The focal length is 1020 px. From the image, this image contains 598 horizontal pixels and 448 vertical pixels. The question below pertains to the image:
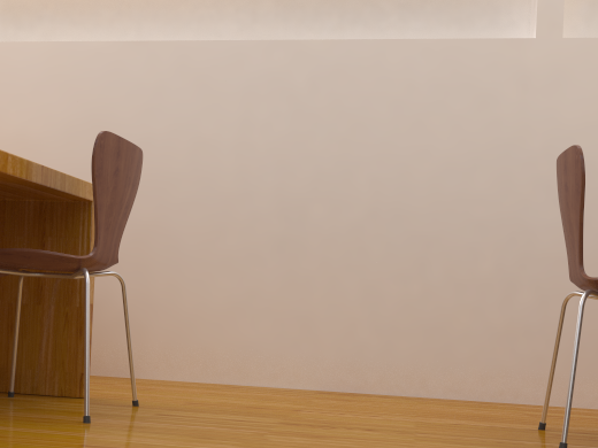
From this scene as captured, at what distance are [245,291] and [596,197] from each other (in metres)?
1.19

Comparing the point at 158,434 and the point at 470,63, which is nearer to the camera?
the point at 158,434

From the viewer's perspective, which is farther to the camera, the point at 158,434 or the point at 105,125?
the point at 105,125

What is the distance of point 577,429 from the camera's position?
9.07 feet

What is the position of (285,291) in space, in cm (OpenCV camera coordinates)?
(-5, 23, 353)

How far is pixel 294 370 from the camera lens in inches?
138

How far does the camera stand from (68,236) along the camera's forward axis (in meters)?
2.84

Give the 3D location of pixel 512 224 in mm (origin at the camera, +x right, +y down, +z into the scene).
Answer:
(699, 5, 3455)

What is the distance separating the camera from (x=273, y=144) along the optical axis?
11.7 ft

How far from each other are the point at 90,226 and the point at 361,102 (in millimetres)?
1147

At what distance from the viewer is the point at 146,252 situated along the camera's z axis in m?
3.60

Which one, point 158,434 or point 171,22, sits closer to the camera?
point 158,434

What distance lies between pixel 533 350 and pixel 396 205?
66 centimetres

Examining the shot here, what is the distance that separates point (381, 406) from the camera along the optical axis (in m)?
3.08

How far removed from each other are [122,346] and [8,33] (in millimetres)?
1342

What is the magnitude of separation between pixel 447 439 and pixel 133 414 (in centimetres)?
77

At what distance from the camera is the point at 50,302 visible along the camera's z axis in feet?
9.30

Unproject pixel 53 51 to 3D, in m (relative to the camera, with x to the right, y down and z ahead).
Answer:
(-0.90, -0.63, 3.70)

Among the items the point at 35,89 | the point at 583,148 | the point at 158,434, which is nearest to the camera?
the point at 158,434

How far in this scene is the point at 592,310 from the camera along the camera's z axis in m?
3.40

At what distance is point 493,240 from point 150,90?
130cm

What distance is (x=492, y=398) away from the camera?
11.2 ft

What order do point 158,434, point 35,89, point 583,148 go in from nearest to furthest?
point 158,434 < point 583,148 < point 35,89
